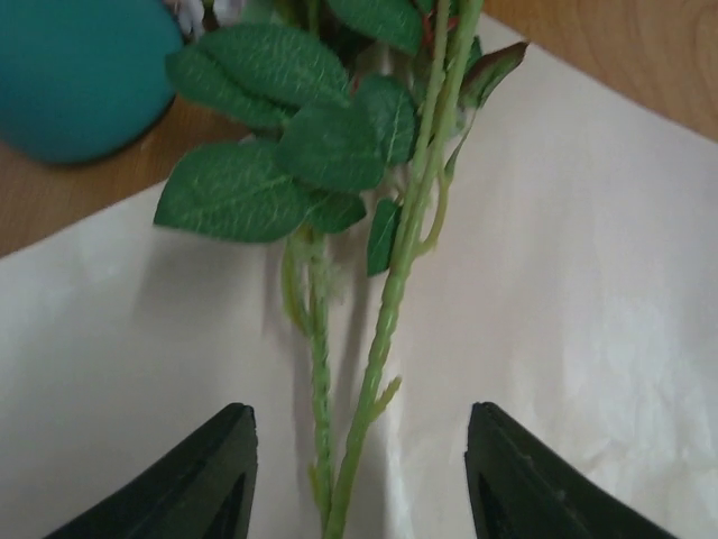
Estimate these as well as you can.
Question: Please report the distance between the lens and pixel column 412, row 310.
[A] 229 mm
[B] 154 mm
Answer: B

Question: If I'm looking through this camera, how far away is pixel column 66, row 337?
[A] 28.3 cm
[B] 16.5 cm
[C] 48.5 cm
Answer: B

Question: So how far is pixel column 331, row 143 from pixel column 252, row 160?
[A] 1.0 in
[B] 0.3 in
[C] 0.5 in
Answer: A

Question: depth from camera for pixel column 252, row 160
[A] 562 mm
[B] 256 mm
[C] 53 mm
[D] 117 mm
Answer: D

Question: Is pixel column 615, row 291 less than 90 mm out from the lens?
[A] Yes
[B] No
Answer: B

